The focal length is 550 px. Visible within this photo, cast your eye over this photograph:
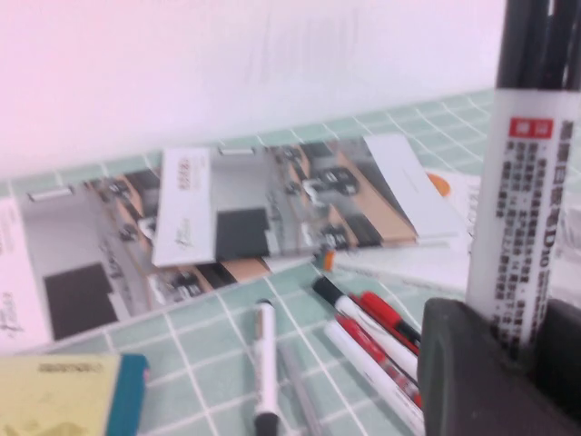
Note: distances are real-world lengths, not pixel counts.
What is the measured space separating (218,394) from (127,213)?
0.23 meters

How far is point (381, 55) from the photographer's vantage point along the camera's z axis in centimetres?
68.8

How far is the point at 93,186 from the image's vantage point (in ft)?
1.90

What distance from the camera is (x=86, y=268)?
48.7 cm

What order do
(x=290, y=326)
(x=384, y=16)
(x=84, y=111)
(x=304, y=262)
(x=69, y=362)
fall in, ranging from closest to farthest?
(x=69, y=362) < (x=290, y=326) < (x=304, y=262) < (x=84, y=111) < (x=384, y=16)

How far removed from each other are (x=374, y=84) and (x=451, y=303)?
0.64 meters

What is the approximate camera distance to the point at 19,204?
21.61 inches

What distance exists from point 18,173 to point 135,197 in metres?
0.13

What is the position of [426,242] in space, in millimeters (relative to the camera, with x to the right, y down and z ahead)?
(133, 16, 521)

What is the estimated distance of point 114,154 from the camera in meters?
0.61

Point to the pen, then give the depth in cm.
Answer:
[525,200], 9.6 cm

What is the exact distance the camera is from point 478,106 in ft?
2.55

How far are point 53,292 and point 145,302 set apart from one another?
0.08 metres

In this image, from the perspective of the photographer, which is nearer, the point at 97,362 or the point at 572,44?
the point at 572,44

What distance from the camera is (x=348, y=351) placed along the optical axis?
16.85 inches

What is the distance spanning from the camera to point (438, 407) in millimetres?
101

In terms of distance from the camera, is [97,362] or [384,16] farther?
[384,16]

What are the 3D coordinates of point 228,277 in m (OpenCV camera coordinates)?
(-0.050, 0.046, 0.488)
